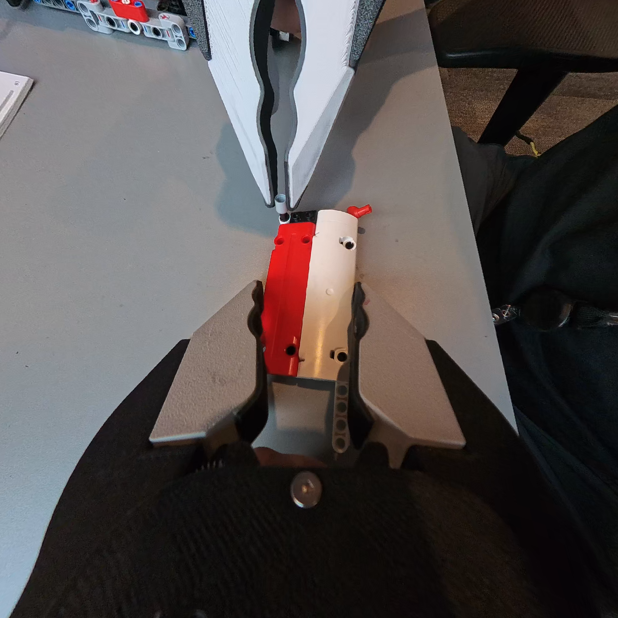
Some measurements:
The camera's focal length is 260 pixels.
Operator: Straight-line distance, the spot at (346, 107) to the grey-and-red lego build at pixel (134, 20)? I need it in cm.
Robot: 16.0
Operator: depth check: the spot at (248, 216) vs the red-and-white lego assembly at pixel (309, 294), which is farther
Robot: spot at (248, 216)
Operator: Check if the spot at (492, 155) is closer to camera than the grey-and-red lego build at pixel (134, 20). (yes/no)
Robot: No
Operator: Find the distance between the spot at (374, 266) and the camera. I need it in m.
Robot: 0.165
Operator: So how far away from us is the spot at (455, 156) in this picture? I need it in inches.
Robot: 7.6
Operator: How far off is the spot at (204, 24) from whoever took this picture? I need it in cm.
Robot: 10.7
